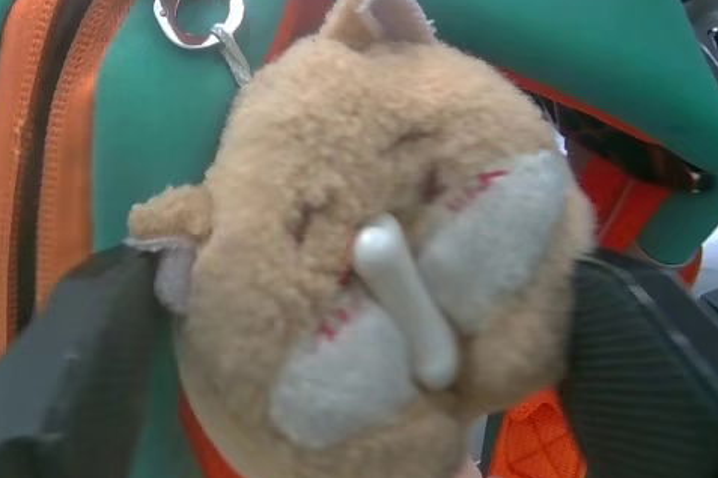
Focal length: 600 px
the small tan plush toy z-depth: 0.079m
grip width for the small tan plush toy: 0.068m
